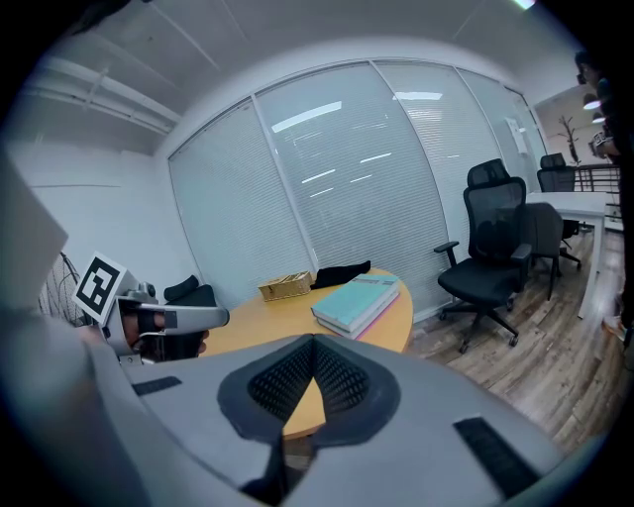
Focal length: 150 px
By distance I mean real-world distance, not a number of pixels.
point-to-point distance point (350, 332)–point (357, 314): 4.5 cm.
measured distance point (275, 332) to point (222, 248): 96.4 cm.
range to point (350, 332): 32.8 cm.
